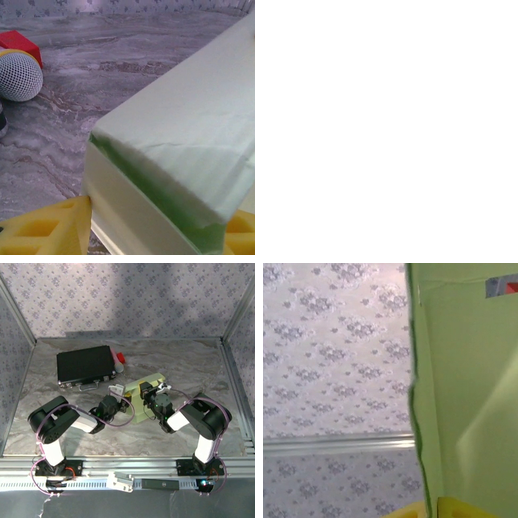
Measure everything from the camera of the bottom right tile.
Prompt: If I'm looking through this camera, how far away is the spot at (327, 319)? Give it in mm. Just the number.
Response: 574

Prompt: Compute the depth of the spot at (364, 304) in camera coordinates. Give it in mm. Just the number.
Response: 545

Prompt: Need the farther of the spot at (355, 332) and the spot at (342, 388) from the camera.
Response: spot at (342, 388)

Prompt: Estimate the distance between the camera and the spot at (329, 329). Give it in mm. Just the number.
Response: 590

